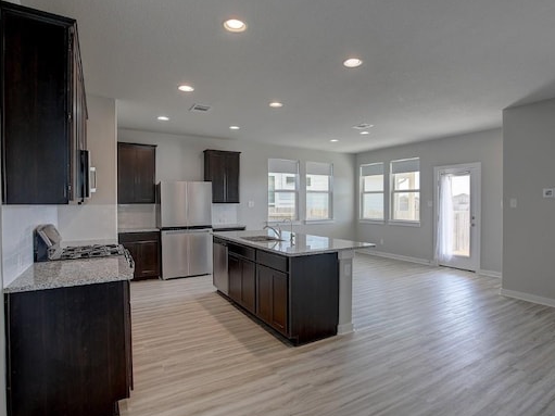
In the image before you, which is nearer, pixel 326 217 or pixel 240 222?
pixel 240 222

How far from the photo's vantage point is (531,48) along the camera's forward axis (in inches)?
108

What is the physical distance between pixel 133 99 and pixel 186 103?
0.65 meters

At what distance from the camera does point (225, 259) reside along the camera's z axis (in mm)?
4758

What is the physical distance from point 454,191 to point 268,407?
19.6ft

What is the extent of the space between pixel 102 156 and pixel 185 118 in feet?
5.23

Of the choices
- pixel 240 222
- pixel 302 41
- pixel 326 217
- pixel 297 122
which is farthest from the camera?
pixel 326 217

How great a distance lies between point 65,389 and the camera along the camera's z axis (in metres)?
2.07

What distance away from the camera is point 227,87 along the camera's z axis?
3903 millimetres

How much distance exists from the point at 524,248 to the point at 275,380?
4019 mm

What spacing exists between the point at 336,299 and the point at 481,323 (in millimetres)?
1756

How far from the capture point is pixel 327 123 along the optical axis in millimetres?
5576

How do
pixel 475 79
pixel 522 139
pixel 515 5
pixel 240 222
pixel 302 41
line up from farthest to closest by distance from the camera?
pixel 240 222 → pixel 522 139 → pixel 475 79 → pixel 302 41 → pixel 515 5

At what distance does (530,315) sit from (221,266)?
4048 mm

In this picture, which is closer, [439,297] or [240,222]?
[439,297]

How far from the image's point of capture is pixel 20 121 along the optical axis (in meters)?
1.96

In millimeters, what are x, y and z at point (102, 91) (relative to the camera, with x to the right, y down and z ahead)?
(-2078, -1392, 4131)

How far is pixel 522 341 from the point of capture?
3113 millimetres

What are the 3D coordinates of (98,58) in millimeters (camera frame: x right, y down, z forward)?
(-1638, -1381, 3180)

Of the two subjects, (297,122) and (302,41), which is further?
(297,122)

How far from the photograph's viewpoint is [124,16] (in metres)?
2.47

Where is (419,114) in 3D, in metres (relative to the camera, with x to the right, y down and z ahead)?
(2.17, -1.42, 4.92)

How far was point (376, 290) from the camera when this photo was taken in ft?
16.6
